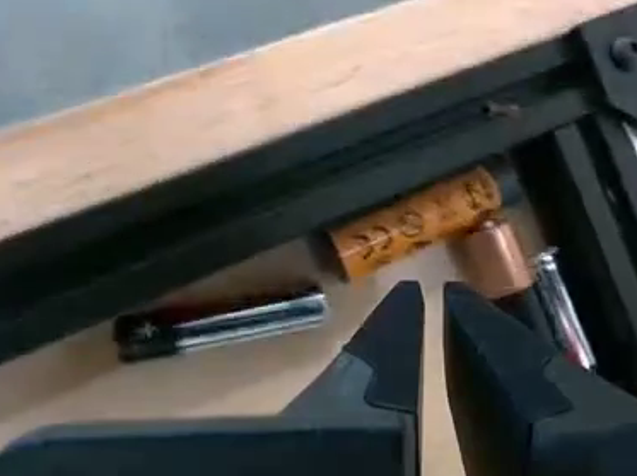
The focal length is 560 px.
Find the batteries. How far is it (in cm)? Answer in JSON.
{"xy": [409, 229], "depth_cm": 12.9}
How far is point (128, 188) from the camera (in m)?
0.11
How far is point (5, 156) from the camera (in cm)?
10.5
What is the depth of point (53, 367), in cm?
11.7
